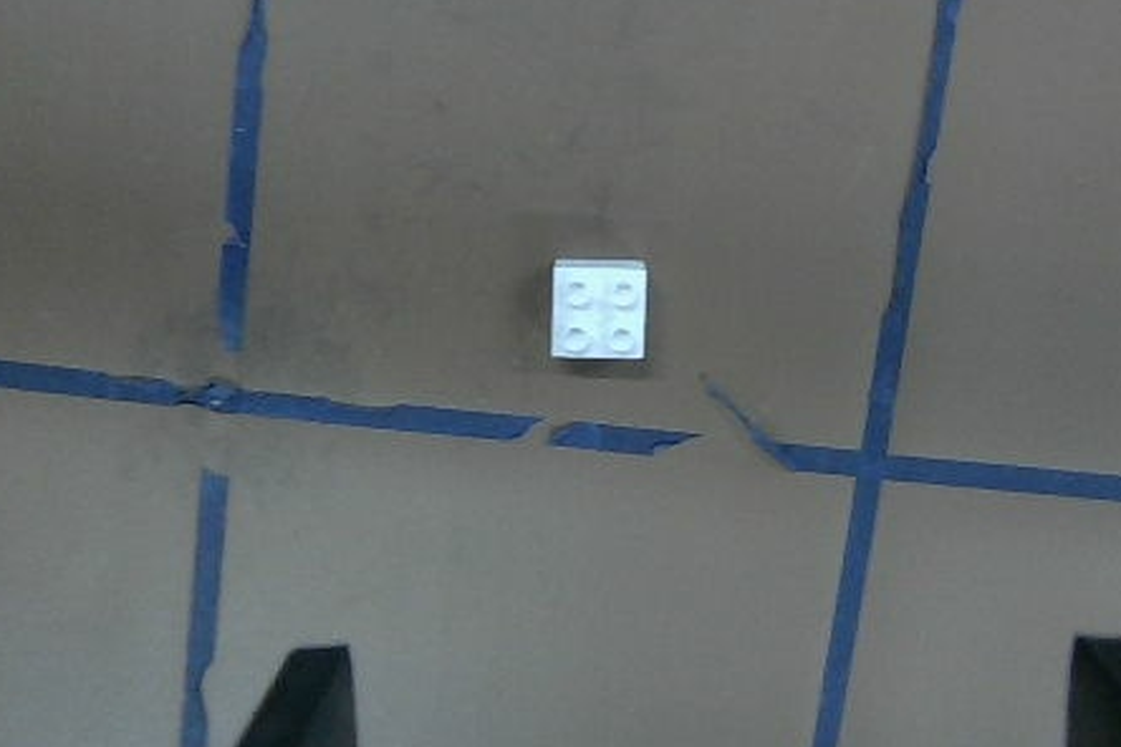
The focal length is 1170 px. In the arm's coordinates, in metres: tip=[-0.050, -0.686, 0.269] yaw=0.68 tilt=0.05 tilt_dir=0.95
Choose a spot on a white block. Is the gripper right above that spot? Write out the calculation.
White block: at (599, 296)
Spot straight below the gripper: (624, 349)
Error right in the image ≈ -0.007 m
Error up in the image ≈ 0.018 m
Image right, in the arm's axes = (cos(yaw), sin(yaw)) = (cos(0.68), sin(0.68)) = (0.778, 0.629)
Image up, in the arm's axes = (-sin(yaw), cos(yaw)) = (-0.629, 0.778)
Move = error right × image right + error up × image up = -0.007 × (0.778, 0.629) + 0.018 × (-0.629, 0.778) = (-0.017, 0.010) m
New position = tip + move = (-0.050, -0.686) + (-0.017, 0.010) = (-0.067, -0.676) m
Distance to move = √((-0.017)² + 0.010²) = 0.01972 m
Lined up (within 0.02 m)? 0.01972 < 0.02, so yes
